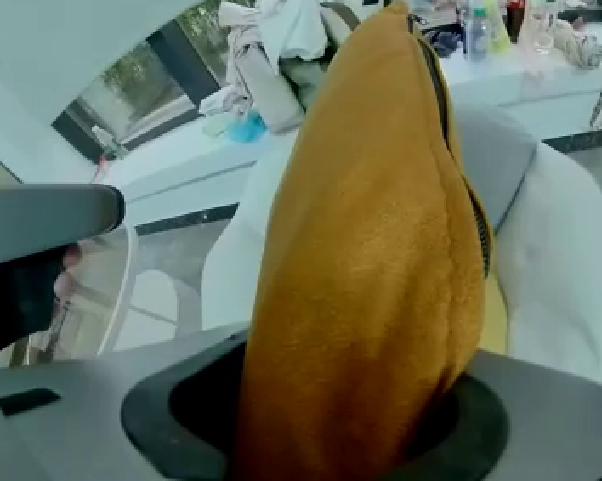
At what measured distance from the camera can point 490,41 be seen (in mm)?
435

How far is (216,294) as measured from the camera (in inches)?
22.95

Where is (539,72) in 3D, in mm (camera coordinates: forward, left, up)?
(424, -634, 417)

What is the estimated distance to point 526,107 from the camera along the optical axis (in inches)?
20.98

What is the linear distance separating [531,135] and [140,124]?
162.0 centimetres

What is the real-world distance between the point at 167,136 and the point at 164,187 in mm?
250

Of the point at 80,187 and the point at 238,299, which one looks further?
the point at 238,299

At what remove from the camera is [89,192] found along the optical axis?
0.345ft

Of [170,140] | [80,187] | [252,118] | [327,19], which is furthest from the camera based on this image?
[170,140]

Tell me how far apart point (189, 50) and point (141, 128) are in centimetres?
58.1

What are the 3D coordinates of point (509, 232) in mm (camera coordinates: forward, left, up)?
(426, -413, 3)

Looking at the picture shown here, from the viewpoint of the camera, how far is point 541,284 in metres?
0.35

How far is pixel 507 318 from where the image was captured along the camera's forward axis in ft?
1.34

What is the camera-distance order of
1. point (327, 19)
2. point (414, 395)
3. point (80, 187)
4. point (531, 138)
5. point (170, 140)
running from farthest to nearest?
point (170, 140) > point (327, 19) > point (531, 138) > point (80, 187) > point (414, 395)

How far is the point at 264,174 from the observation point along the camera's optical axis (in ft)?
2.05

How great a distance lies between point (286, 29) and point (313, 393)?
2.053 ft

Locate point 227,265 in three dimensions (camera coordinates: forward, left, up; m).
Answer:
(0.595, 0.172, -0.062)

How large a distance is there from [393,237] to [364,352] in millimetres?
32

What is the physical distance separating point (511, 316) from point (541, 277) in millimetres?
97

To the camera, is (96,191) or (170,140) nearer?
(96,191)

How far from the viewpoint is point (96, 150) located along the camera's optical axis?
1.20 metres

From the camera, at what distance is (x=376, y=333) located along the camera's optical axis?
6.6 centimetres

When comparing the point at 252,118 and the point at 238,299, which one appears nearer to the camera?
the point at 238,299
